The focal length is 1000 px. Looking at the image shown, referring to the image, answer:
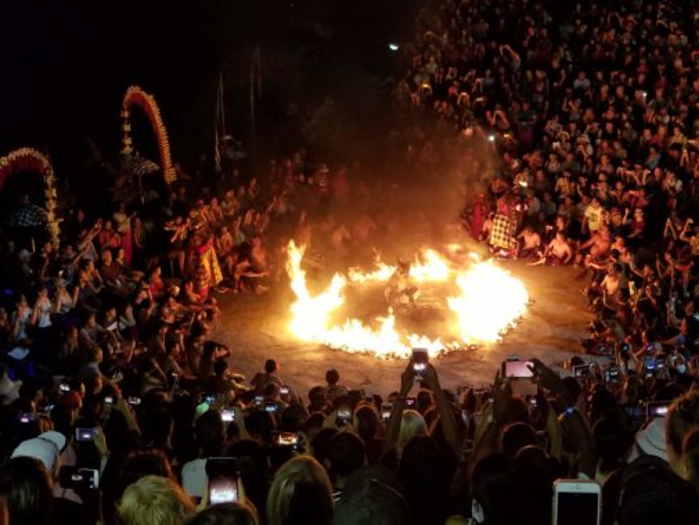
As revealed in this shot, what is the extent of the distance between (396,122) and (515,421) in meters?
17.2

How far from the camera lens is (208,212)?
16.3 meters

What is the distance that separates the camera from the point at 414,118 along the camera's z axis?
21.8 metres

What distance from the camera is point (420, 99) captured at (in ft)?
71.9

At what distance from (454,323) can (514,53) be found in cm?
914

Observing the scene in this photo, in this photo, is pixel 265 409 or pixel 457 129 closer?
pixel 265 409

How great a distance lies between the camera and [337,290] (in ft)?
49.2

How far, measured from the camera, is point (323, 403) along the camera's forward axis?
26.9 ft

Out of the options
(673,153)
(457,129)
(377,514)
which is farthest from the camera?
(457,129)

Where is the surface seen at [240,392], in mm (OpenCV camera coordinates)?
(-1137, 1354, 10449)

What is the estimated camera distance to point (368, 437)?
239 inches

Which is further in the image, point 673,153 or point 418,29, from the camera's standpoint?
point 418,29

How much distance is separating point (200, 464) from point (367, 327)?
8.72 metres

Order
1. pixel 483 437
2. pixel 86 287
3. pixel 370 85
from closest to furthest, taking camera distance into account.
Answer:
pixel 483 437 → pixel 86 287 → pixel 370 85

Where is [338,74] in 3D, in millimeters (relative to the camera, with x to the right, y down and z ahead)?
(-282, -4825, 25658)

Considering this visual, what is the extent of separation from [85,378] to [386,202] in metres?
10.3

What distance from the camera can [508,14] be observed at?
906 inches

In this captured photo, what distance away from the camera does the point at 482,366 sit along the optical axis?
42.7 ft

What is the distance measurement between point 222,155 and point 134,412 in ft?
44.6

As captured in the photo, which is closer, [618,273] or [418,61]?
[618,273]

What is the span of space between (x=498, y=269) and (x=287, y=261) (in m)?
3.40

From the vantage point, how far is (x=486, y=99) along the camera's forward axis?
20.8 meters

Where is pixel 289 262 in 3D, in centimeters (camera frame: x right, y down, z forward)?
(-94, 0, 1583)
